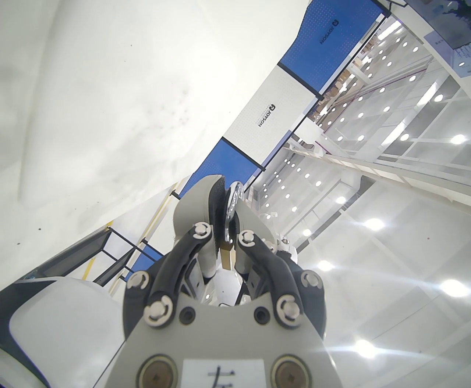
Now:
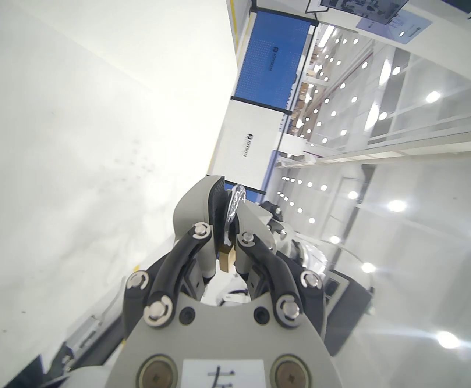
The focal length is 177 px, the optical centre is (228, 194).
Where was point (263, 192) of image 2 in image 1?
[263, 168]
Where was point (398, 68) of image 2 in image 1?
[441, 96]
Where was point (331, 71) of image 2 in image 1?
[378, 69]
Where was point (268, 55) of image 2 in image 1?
[325, 25]
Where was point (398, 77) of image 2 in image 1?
[437, 105]
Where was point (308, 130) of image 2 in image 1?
[329, 122]
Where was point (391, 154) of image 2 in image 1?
[393, 177]
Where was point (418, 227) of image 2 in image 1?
[384, 249]
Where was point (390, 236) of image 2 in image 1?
[356, 247]
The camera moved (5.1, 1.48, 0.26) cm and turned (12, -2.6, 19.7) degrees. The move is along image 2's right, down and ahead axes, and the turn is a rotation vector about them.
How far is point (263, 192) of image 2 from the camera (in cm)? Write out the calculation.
Same point in image 1: (263, 168)
Lens distortion: small
Without the rotation = (263, 168) rotated by (-12, 2.6, -19.7) degrees = (266, 193)
Parallax in x = 266 − 263 = 3 px, too small to triangulate
Depth ≈ 325.5 cm
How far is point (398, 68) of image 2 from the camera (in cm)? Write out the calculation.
Same point in image 1: (441, 96)
Lens distortion: too large to triangulate
Depth ≈ 665.8 cm
